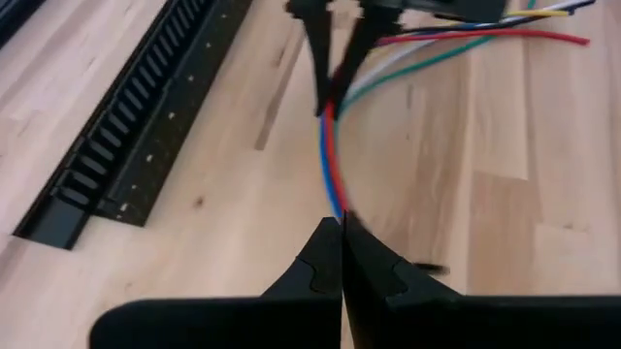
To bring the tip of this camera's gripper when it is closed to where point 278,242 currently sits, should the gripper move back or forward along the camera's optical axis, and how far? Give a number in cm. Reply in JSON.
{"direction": "forward", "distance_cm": 13.4}

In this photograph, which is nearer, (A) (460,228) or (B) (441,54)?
(A) (460,228)

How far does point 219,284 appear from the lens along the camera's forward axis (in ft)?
0.757

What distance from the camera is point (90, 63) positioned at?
0.351m

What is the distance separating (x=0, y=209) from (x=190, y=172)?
0.165 metres

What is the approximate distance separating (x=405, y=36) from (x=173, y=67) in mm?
250

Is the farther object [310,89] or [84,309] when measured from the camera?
[310,89]

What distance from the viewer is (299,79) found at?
0.322 m

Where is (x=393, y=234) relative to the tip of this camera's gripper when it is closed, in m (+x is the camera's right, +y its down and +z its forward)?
(0.052, 0.025, 0.133)

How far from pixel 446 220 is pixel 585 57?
231 millimetres

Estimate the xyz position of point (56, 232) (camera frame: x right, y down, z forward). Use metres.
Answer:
(-0.208, 0.045, 0.252)

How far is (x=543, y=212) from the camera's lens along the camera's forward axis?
0.243 meters

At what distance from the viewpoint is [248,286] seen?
0.751 ft

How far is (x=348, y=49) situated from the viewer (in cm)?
20.5

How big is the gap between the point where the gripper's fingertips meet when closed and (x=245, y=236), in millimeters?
154

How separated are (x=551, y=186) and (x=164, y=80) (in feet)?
1.206

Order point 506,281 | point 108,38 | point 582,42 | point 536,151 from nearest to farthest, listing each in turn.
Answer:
point 506,281
point 536,151
point 582,42
point 108,38

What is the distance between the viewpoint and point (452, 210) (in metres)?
0.248

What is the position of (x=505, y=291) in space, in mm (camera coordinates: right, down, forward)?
(135, 80, 219)

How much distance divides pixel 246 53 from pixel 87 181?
0.198 metres

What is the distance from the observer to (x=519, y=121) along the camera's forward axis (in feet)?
0.921

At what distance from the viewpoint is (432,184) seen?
0.852 feet

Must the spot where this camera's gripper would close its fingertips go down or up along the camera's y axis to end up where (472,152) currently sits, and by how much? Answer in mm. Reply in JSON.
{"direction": "up", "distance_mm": 40}

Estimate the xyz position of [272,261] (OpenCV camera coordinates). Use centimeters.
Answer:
(-3.1, 6.4, 23.7)

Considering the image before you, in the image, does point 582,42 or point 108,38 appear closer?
point 582,42

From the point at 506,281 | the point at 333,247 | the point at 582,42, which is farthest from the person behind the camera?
the point at 582,42

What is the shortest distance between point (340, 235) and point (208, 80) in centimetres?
27.6
